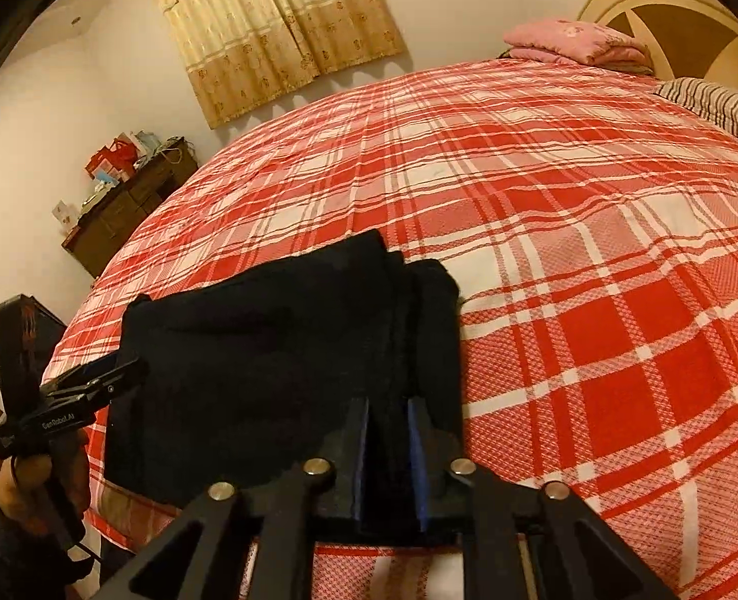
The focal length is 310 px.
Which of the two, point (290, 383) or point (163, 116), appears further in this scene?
point (163, 116)

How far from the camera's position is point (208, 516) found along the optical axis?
0.168 feet

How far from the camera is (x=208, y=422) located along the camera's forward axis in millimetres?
149

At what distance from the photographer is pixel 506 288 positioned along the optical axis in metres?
0.156

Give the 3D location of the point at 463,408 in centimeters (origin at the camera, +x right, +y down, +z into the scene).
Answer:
(4.0, 4.6, 12.3)

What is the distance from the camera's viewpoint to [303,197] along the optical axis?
36.1cm

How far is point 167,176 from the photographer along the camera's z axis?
1857 mm

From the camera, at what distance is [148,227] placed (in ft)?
2.017

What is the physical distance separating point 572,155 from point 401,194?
0.187 meters

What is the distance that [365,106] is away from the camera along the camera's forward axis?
0.699m

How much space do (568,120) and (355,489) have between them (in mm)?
485

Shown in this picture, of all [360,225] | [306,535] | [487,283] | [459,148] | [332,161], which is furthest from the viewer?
[332,161]

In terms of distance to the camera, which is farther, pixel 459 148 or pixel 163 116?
pixel 163 116

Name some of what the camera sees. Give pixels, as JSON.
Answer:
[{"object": "dresser", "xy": [124, 204]}]

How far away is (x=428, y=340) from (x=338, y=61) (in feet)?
7.342

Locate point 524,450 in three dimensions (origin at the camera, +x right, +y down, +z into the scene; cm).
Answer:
(5.9, 5.7, 9.9)

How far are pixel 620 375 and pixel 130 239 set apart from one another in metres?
0.910

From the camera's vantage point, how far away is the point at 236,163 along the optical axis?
2.403 feet
